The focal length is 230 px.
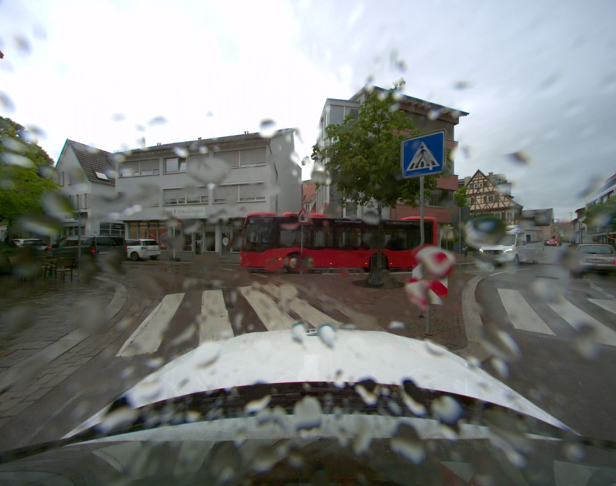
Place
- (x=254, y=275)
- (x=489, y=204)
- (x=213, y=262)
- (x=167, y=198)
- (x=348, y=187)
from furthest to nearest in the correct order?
(x=489, y=204)
(x=167, y=198)
(x=213, y=262)
(x=254, y=275)
(x=348, y=187)

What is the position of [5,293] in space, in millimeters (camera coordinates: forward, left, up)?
(6412, 8540, -1437)

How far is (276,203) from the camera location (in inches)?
728

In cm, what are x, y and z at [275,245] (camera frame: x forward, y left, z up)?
(1144, 181, -21)

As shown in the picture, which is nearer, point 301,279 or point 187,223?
point 301,279

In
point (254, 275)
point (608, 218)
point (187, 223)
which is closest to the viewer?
point (254, 275)

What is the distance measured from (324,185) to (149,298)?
6014 millimetres

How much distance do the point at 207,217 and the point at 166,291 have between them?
41.3 ft

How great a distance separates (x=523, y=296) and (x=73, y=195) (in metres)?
35.6

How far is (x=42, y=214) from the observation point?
11.3m

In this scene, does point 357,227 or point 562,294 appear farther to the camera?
point 357,227

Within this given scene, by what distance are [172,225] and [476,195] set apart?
44547 mm

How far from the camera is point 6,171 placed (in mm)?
10474

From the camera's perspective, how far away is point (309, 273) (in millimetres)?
11494

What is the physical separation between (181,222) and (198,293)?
16150 millimetres

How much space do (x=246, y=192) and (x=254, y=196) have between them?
2.55ft

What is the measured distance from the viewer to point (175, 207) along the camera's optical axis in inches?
768

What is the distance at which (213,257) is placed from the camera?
19556 millimetres

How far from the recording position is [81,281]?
8.71m

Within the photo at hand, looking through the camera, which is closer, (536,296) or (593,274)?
(536,296)

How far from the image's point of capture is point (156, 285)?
8.31 m

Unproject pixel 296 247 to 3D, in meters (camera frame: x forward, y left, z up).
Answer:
(11.63, 0.82, -0.31)

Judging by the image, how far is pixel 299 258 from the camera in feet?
38.1
